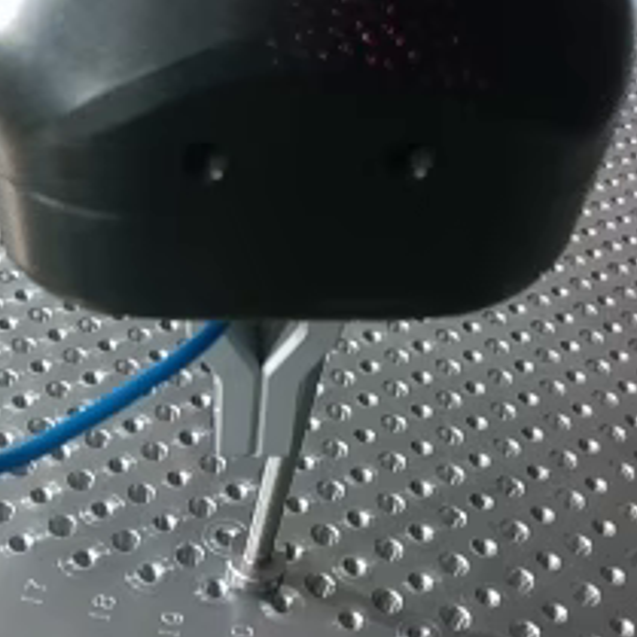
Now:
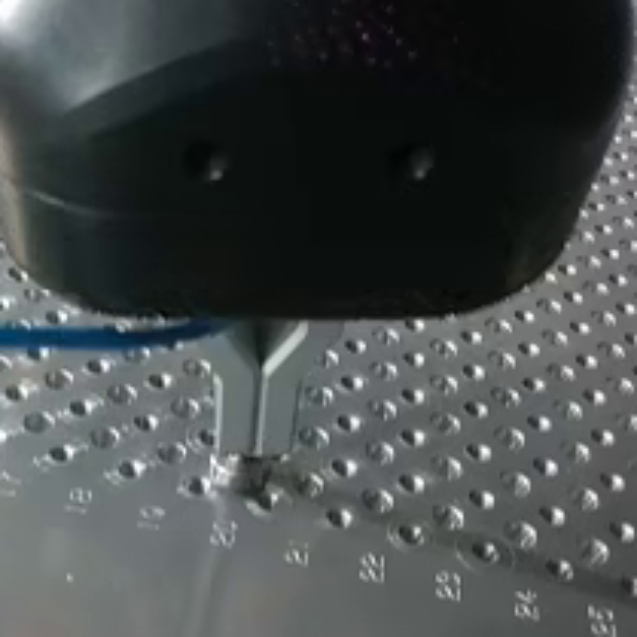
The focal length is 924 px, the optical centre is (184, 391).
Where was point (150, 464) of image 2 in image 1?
[170, 567]
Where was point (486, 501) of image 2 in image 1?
[491, 599]
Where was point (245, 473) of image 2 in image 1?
[260, 577]
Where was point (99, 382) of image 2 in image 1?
[119, 482]
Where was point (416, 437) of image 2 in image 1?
[423, 532]
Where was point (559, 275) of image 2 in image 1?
[562, 353]
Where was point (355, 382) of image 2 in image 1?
[364, 474]
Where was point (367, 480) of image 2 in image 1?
[377, 578]
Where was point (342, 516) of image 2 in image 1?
[354, 618]
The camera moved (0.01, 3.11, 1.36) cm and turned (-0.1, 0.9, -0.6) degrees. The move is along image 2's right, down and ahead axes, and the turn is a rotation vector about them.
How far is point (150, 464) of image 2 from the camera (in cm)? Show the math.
In image 1: (170, 567)
Lens distortion: small
Without the rotation = (170, 567) rotated by (0.1, -0.9, 0.6) degrees = (154, 565)
Disparity in y = 565 − 464 = 101 px
Pixels from centre = 565 − 391 = 174 px
Depth = (focal length × move down − pixels from centre × move ahead) ÷ disparity = (924 × 3.11 − 174 × 1.36) ÷ 101 = (2873.64 − 236.64) ÷ 101 = 2637 ÷ 101 = 26.1 cm
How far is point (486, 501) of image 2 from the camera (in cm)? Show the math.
In image 1: (491, 599)
Lens distortion: small
Without the rotation = (491, 599) rotated by (0.1, -0.9, 0.6) degrees = (473, 599)
Disparity in y = 599 − 501 = 98 px
Pixels from centre = 599 − 391 = 208 px
Depth = (focal length × move down − pixels from centre × move ahead) ÷ disparity = (924 × 3.11 − 208 × 1.36) ÷ 98 = (2873.64 − 282.88) ÷ 98 = 2590.76 ÷ 98 = 26.4 cm
